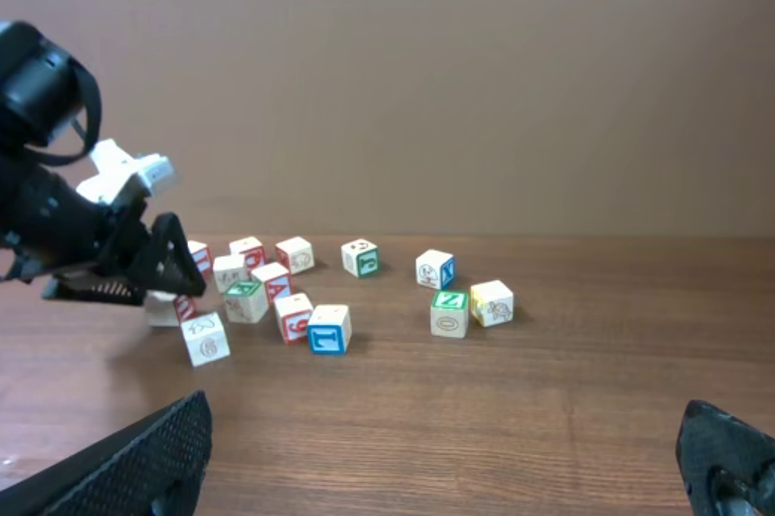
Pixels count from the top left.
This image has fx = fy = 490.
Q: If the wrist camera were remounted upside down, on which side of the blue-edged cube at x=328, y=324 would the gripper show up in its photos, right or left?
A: left
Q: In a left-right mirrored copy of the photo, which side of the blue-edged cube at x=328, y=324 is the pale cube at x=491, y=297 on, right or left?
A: left
